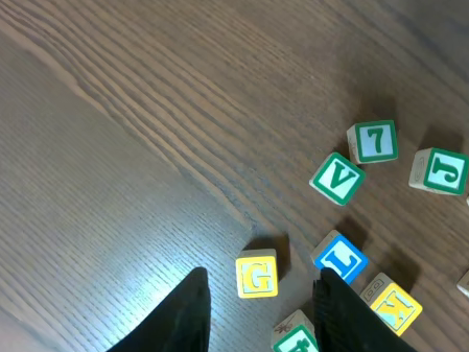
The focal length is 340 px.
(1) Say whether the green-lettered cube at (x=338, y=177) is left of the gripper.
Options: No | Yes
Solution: No
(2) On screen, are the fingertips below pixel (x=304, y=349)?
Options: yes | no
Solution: no
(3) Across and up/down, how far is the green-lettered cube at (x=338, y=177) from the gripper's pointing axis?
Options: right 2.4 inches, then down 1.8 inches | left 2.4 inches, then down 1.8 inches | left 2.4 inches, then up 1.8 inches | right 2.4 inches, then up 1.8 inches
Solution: right 2.4 inches, then down 1.8 inches
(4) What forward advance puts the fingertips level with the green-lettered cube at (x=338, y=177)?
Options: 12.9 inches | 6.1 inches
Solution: 6.1 inches
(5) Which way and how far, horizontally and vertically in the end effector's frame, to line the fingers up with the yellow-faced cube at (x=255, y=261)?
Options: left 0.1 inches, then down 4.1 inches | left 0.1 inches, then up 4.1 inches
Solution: left 0.1 inches, then down 4.1 inches
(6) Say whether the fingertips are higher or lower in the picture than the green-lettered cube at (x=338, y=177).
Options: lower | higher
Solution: lower
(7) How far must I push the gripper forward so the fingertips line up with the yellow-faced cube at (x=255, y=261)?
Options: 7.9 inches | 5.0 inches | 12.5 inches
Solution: 5.0 inches
